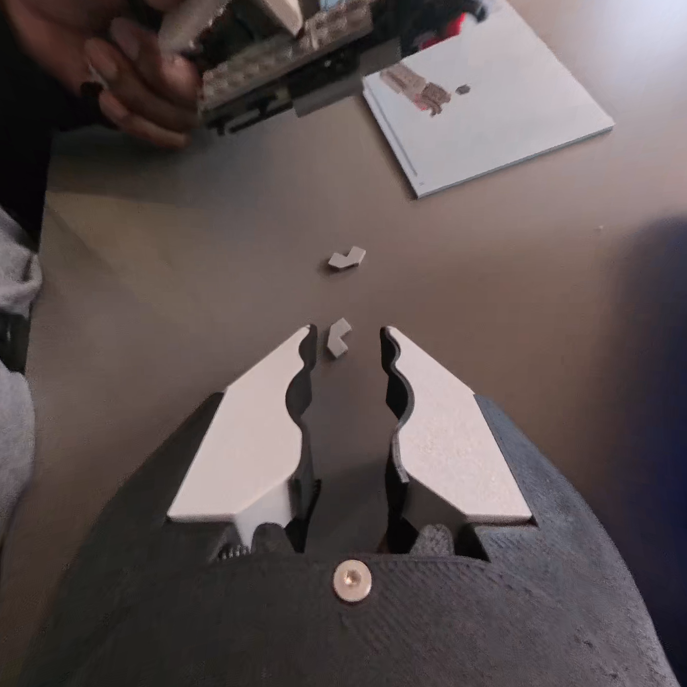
The range from the camera to the spot at pixel (645, 234) is 17.0cm.
The spot at pixel (269, 182) is at a depth of 21.8cm.
The image puts the spot at pixel (493, 204) at a depth of 19.0cm.
The 3D distance between the spot at pixel (479, 304) and the spot at pixel (645, 234) comes to 9.7cm.
Seen from the camera, the spot at pixel (266, 183) lies at a depth of 21.8cm.
Of the pair the spot at pixel (125, 512) and the spot at pixel (224, 109), the one farther out is the spot at pixel (224, 109).
The spot at pixel (479, 304) lies at roughly 16.9cm from the camera.
